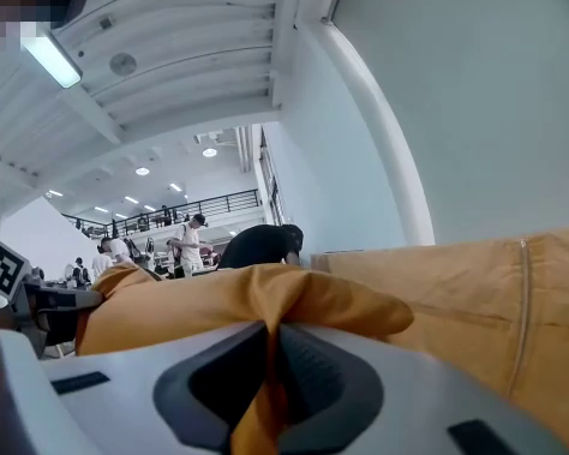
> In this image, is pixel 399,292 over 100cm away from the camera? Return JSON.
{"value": false}
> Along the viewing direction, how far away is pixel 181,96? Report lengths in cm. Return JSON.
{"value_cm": 153.0}
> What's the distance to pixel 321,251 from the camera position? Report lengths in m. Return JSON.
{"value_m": 1.713}
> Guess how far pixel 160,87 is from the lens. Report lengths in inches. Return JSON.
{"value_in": 50.5}
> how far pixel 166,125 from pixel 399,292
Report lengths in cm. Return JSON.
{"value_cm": 250.8}
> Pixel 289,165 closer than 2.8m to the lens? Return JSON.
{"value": true}
